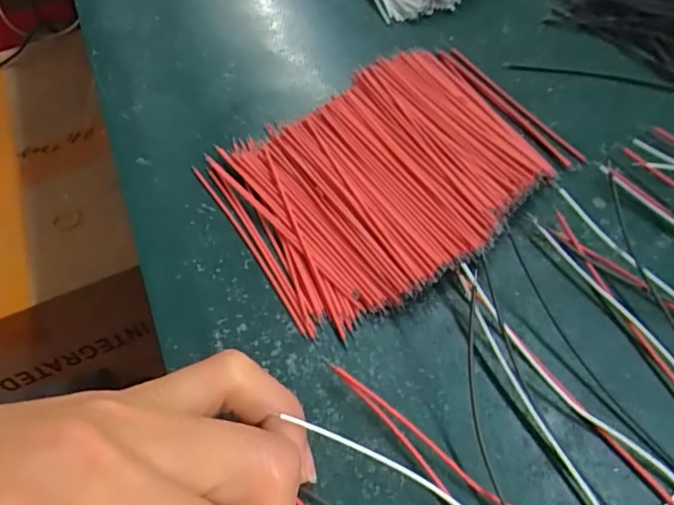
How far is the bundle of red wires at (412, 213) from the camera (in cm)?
19.9
